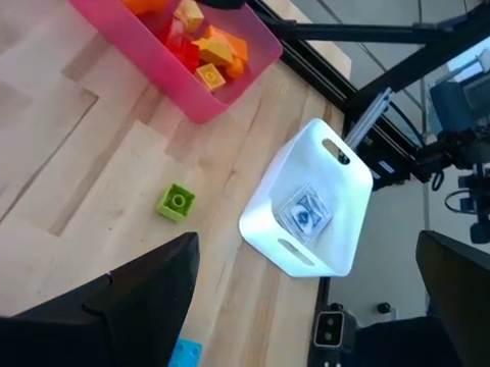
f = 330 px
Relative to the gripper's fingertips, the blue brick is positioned 99 mm to the left, 199 mm down and 145 mm forward.
